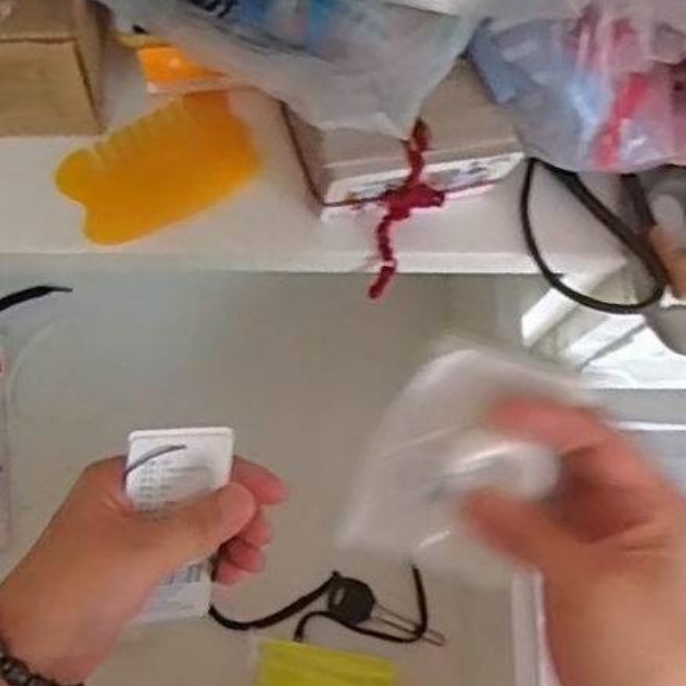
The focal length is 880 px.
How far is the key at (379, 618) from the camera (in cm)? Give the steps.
Edge pixels: (323, 613), (429, 617)
Real span ≈ 6.7 cm
Apparent span = √((429 − 323)² + (617 − 613)²) = 106 px
Distance = focal length × real span ÷ apparent span = 880 × 6.7 ÷ 106 = 55.6 cm
